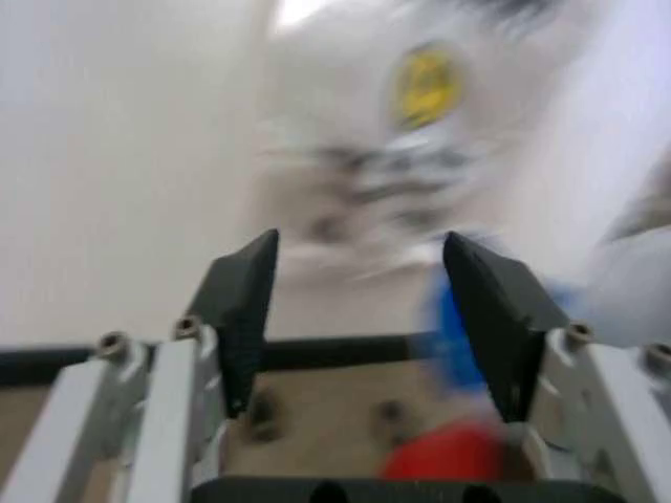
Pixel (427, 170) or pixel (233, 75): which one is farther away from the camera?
pixel (427, 170)

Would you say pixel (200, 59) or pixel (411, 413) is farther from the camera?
pixel (411, 413)

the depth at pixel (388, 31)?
about 33.7 cm

